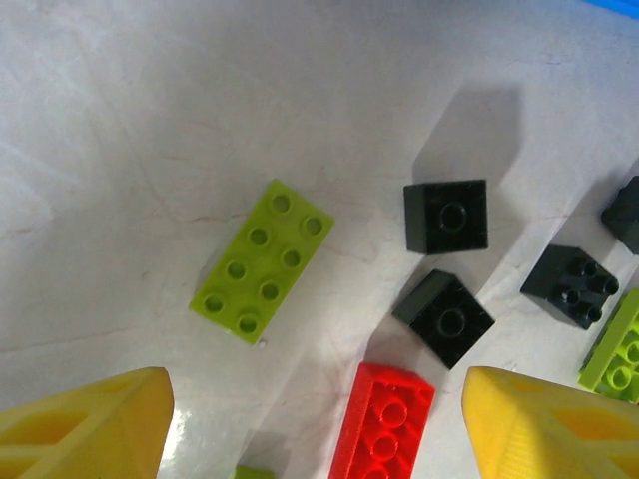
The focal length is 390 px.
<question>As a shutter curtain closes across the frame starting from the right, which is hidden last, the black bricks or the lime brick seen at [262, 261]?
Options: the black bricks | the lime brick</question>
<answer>the lime brick</answer>
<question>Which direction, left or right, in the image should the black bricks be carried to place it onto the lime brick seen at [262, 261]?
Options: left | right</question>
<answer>left</answer>
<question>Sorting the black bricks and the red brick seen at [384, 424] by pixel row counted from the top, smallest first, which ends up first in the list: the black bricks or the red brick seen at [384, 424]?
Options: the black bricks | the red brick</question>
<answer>the black bricks</answer>
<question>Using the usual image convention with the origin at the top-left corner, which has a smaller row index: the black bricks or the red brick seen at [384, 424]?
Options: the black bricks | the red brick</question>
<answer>the black bricks</answer>
